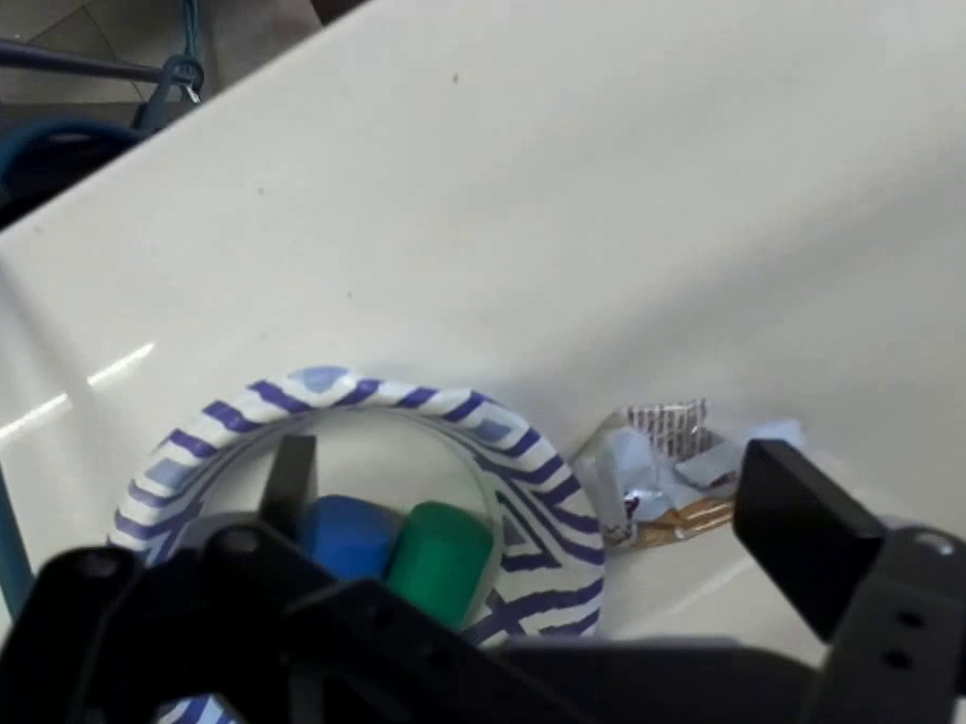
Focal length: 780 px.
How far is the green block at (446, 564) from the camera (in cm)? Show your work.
True size ≈ 2.9 cm
Endpoints: (396, 545), (479, 578)
Size in the image = √((479 - 396)² + (578 - 545)²) = 89 px
Distance = focal length · true size / size in the image = 780 · 2.9 / 89 = 25.4 cm
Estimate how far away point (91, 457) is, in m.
0.252
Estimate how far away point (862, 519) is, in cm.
12.5
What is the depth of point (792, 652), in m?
0.299
